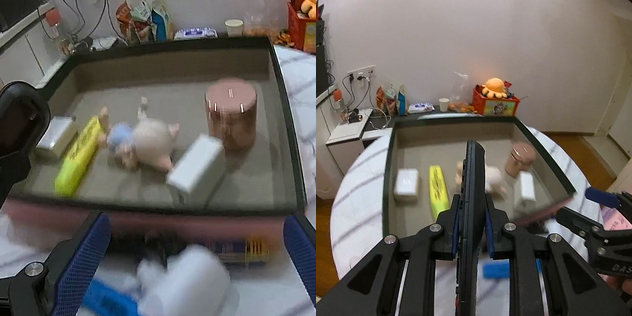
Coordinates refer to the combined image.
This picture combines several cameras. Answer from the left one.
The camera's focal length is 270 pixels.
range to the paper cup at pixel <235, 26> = 1031 millimeters
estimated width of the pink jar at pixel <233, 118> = 44 millimeters
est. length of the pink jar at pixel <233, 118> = 68 millimeters
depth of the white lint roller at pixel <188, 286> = 135 millimeters
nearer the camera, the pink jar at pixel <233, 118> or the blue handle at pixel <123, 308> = The blue handle
